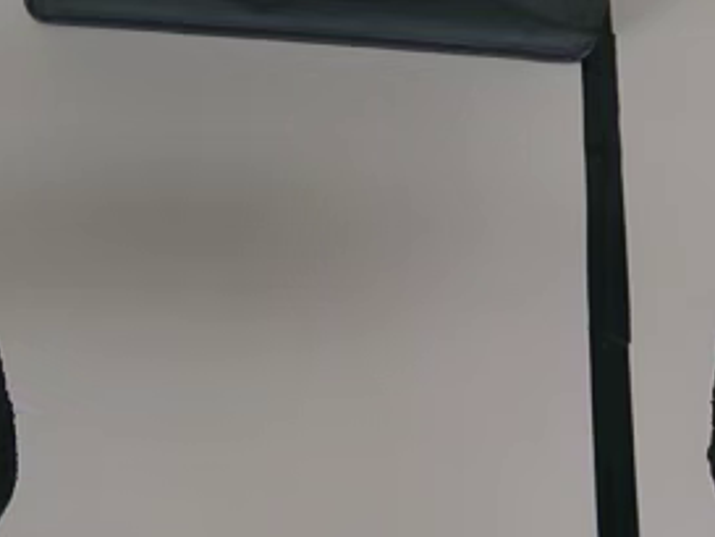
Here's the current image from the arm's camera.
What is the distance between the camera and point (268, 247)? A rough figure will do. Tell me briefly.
The range from the camera to point (268, 247) is 49 centimetres.
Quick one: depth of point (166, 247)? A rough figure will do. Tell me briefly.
Looking through the camera, point (166, 247) is about 49 centimetres away.
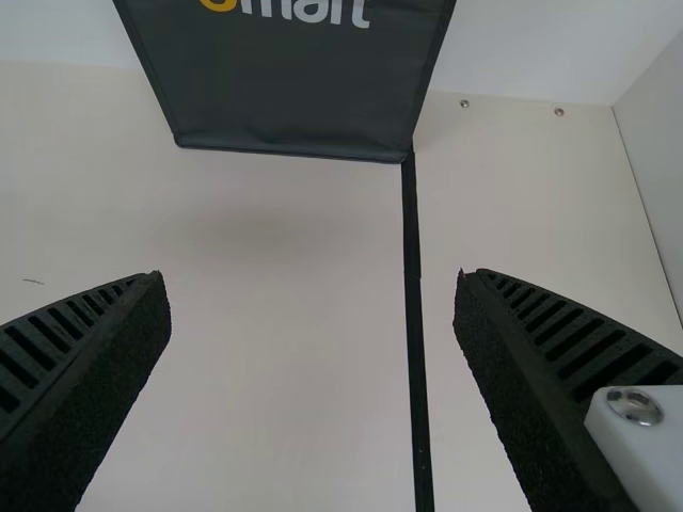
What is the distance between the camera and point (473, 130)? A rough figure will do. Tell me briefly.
The range from the camera to point (473, 130) is 58 centimetres.
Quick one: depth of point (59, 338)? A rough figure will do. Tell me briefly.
Looking through the camera, point (59, 338) is about 8 centimetres away.
